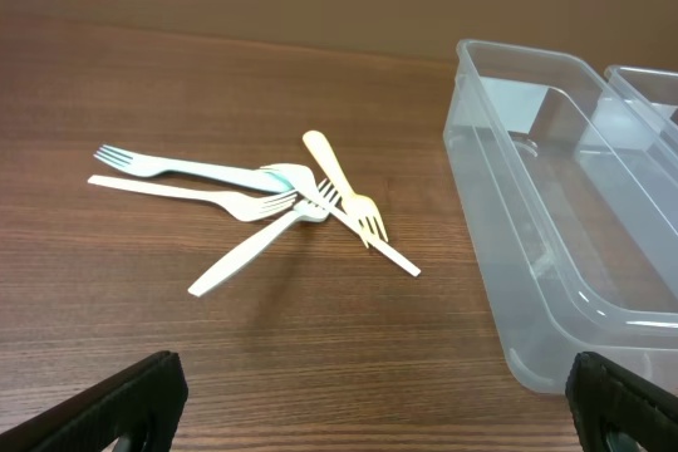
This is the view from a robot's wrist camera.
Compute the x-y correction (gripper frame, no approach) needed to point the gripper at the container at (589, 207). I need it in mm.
To center the container at (589, 207) on the tool axis, the gripper moves 204 mm right and 85 mm down.

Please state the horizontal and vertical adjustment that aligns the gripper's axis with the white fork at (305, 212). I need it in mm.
It's 57 mm left and 57 mm down in the gripper's frame.

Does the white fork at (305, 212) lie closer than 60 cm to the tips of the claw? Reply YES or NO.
YES

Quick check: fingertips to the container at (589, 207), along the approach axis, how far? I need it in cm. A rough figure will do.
Estimated 29 cm.

